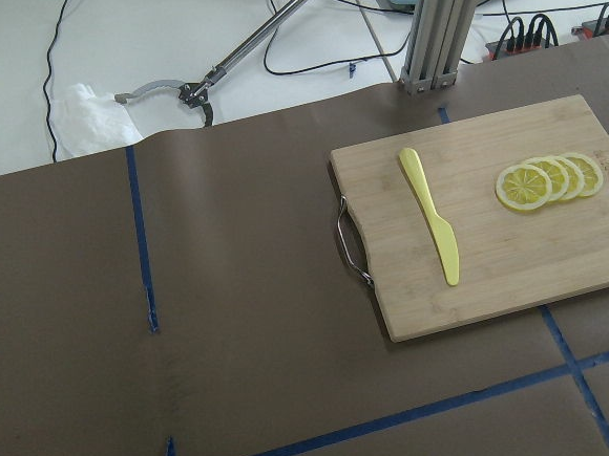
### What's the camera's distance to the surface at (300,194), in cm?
around 58.9 cm

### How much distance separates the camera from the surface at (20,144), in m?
around 0.762 m

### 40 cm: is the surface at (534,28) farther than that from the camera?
yes

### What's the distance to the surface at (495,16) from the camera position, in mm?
around 839 mm

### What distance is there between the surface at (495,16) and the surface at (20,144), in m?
around 0.805 m

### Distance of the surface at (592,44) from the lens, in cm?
around 68.2 cm

